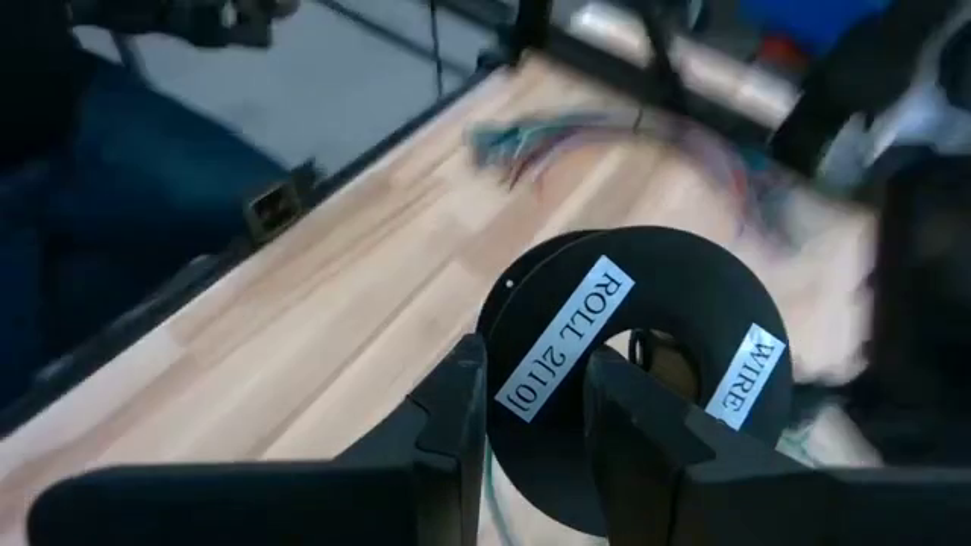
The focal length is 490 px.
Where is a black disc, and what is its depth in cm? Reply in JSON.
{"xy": [695, 298], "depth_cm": 10.4}
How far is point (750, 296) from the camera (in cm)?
10.6
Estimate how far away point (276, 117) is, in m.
1.649
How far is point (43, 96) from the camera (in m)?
0.610
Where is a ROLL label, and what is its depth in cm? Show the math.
Pixel: (604, 287)
Edge pixels: (511, 410), (619, 269)
Span in the image = sqrt((619 - 511)^2 + (410 - 269)^2) = 178 px
Actual span ≈ 3.7 cm
Distance from the camera = focal length * actual span / span in the image = 490 * 3.7 / 178 = 10.2 cm
